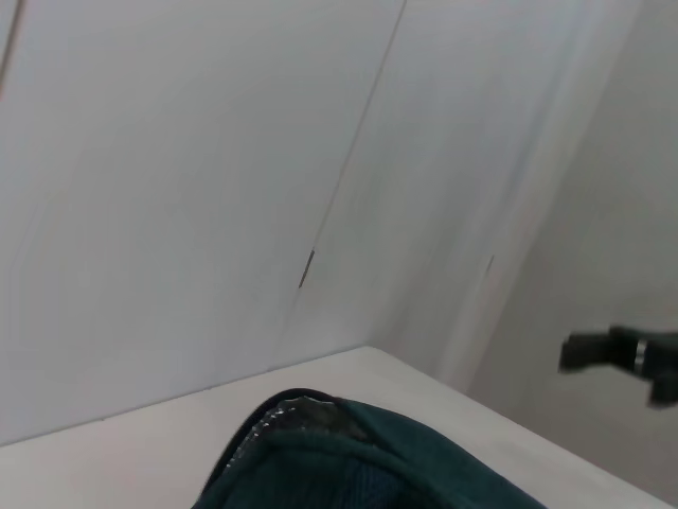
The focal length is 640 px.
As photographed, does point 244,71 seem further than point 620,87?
No

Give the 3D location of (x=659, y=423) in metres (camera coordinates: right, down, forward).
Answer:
(0.696, 0.354, 1.387)

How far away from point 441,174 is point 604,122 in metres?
0.772

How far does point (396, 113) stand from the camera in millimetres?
669

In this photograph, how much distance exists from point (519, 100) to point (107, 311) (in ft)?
2.407

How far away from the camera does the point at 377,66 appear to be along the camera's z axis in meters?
0.601

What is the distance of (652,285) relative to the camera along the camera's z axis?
4.581 ft

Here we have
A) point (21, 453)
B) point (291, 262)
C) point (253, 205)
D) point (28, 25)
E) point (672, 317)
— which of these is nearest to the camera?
point (28, 25)

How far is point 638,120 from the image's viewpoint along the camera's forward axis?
140.4 cm

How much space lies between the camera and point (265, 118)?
49.8 centimetres

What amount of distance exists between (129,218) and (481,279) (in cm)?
92.1

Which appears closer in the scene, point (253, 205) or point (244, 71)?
point (244, 71)

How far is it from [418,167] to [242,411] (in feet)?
1.191

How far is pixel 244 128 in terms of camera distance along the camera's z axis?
0.482m

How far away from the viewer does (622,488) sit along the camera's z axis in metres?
0.770

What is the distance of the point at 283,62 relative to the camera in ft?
1.601

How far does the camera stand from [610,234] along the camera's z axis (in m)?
1.431

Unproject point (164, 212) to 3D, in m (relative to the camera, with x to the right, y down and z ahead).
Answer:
(-0.117, -0.031, 0.450)

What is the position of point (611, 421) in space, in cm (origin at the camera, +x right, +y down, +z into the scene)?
(61.5, 36.1, 143.4)

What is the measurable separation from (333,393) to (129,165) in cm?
38.2

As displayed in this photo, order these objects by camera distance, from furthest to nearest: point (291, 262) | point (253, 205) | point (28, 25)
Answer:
point (291, 262), point (253, 205), point (28, 25)

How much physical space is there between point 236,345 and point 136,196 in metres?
0.221

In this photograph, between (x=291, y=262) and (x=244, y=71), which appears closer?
(x=244, y=71)
